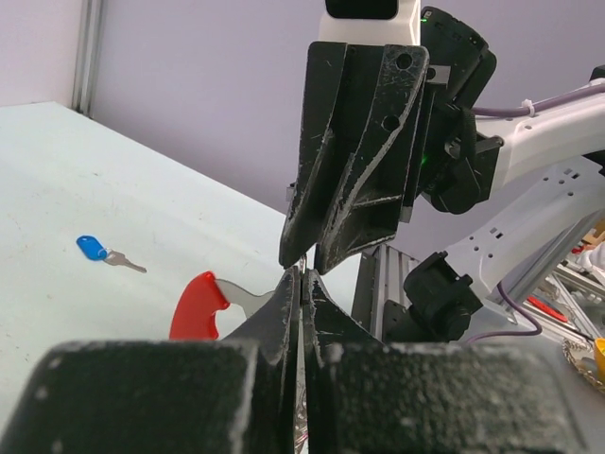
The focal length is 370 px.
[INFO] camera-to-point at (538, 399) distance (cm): 3.1
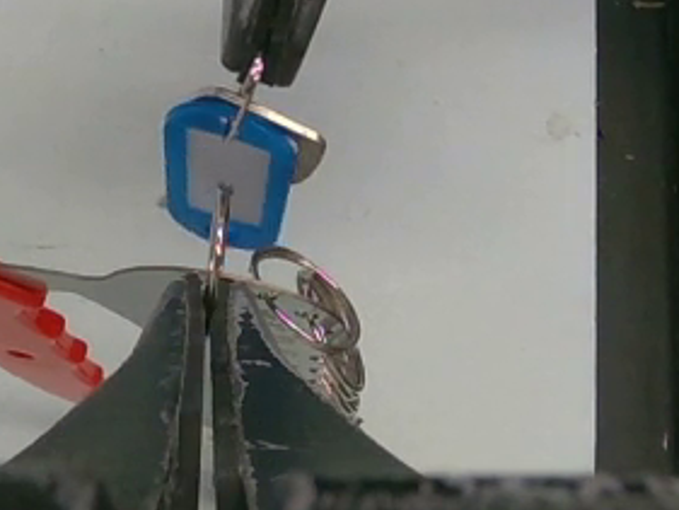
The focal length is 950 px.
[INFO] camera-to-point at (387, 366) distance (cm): 37.4
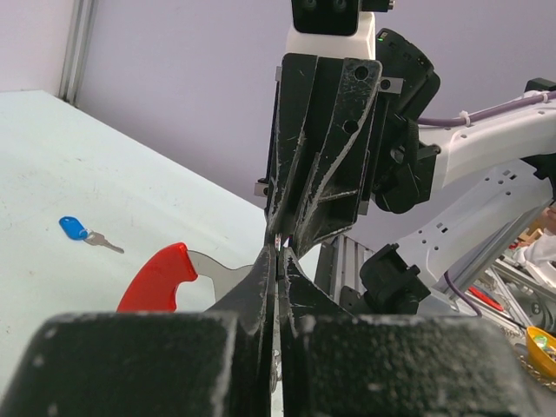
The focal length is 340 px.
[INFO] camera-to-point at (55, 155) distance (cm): 56.5
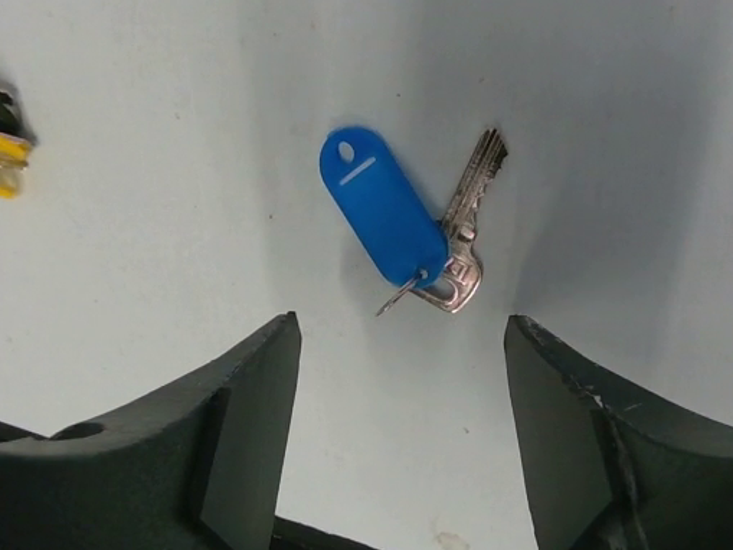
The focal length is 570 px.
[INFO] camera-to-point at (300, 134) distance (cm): 16.4
